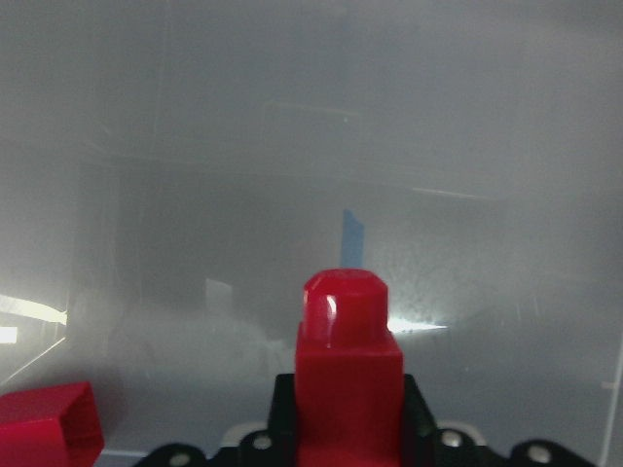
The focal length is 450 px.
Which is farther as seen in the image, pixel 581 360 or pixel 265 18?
pixel 581 360

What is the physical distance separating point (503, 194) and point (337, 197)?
77 mm

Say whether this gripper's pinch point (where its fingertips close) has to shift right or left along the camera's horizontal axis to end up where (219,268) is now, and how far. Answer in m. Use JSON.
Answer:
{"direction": "left", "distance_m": 0.054}

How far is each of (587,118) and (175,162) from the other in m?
0.187

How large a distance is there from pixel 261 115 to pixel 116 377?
131mm

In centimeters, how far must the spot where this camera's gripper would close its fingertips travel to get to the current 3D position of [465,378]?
8.0

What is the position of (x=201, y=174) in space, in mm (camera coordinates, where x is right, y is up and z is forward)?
(-49, 25, 193)

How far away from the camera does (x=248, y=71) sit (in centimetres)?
19.1

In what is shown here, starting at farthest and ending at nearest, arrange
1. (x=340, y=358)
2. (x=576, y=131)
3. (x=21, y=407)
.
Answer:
(x=576, y=131), (x=21, y=407), (x=340, y=358)

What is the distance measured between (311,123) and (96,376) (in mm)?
145

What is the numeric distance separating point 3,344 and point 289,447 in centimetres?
14.8

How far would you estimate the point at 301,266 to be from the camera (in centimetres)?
20.1

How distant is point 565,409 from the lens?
0.219 meters

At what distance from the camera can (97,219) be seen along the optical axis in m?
0.191

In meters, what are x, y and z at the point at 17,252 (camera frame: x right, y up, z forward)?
(-0.126, -0.008, 0.189)

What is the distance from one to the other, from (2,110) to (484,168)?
20.7 centimetres

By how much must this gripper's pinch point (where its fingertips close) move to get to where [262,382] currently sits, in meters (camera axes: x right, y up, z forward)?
(-0.036, -0.009, 0.043)

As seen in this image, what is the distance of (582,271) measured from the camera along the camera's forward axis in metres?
0.214

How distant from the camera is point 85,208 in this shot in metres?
0.190

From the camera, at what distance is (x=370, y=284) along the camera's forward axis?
146 millimetres

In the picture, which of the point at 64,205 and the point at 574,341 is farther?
the point at 574,341

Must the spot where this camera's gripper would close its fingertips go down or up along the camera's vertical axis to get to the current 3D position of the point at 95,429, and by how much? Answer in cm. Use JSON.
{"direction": "down", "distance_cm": 2.5}

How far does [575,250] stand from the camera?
0.697ft

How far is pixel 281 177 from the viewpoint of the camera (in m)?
0.196

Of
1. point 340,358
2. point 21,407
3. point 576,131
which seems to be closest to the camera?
point 340,358

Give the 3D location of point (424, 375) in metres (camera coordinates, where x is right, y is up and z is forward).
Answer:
(0.051, -0.067, 0.211)
